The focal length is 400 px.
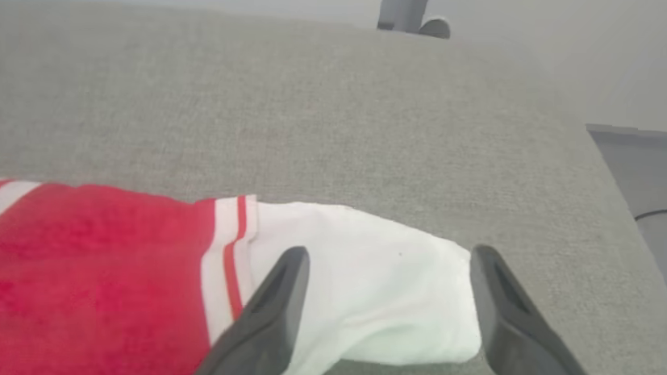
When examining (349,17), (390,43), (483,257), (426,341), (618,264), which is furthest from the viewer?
(349,17)

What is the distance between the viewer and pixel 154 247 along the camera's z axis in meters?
0.16

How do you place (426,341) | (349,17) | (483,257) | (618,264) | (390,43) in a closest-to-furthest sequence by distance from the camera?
1. (483,257)
2. (426,341)
3. (618,264)
4. (390,43)
5. (349,17)

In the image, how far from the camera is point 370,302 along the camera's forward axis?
0.15 m

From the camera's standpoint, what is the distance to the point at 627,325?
0.628ft

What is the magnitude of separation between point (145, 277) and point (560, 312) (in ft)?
0.62

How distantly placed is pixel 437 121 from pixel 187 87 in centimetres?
15.8

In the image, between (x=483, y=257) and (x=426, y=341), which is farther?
(x=426, y=341)

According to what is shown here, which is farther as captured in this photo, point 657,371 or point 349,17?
point 349,17

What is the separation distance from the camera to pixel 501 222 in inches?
8.55

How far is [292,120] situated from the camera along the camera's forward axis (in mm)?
242

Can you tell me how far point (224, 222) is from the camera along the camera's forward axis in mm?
168

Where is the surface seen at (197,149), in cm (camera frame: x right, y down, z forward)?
(-7.2, -2.0, 22.2)

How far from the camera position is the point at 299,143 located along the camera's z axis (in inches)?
9.16

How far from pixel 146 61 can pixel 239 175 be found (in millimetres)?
110

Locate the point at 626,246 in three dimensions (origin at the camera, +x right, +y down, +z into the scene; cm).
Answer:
(17.9, 3.6, 22.2)

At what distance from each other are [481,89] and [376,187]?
5.31 inches

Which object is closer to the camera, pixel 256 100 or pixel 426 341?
pixel 426 341

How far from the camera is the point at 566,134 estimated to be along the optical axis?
27.5 centimetres

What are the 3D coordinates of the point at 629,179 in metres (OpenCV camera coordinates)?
(0.615, -0.017, 0.758)

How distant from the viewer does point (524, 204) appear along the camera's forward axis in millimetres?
227

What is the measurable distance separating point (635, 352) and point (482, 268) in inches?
6.42

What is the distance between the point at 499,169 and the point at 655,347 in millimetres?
127
